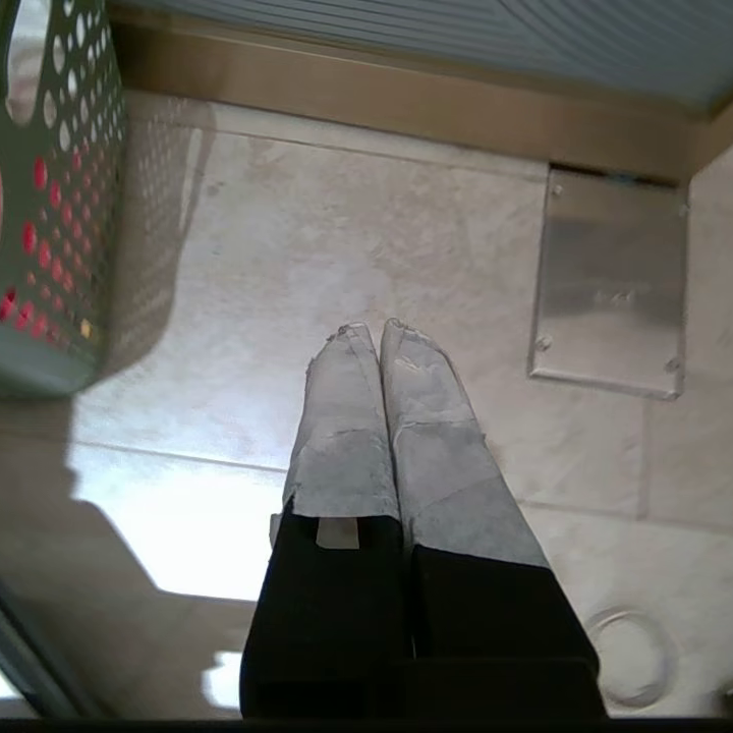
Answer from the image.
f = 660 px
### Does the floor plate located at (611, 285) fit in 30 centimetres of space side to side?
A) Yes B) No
A

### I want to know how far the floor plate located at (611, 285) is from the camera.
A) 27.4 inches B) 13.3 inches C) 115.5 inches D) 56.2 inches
A

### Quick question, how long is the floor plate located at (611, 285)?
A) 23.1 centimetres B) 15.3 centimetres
A

